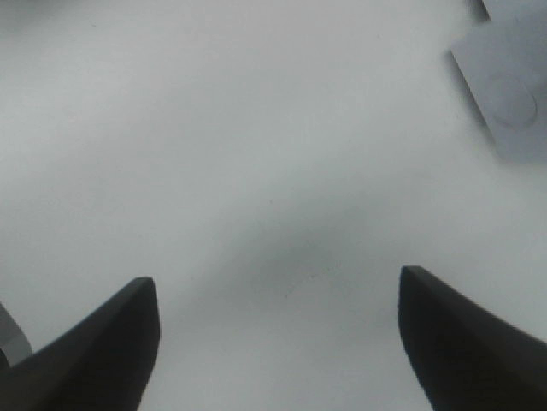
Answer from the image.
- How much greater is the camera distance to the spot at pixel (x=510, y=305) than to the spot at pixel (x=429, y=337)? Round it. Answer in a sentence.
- The depth gap between the spot at pixel (x=429, y=337) and the farther spot at pixel (x=510, y=305) is 21 cm.
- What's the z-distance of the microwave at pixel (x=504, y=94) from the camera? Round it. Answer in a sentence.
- Along the camera's viewing axis, the microwave at pixel (x=504, y=94) is 25 cm out.
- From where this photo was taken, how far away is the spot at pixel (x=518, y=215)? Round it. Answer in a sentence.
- The spot at pixel (x=518, y=215) lies at roughly 31 cm from the camera.
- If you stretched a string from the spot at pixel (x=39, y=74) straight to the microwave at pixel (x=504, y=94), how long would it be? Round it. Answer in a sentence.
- The microwave at pixel (x=504, y=94) lies at a distance from the spot at pixel (x=39, y=74) of about 26 cm.
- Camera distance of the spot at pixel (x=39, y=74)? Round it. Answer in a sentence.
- In this image, the depth of the spot at pixel (x=39, y=74) is roughly 24 cm.
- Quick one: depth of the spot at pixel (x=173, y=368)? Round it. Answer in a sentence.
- Relative to the camera, the spot at pixel (x=173, y=368) sits at a depth of 27 cm.
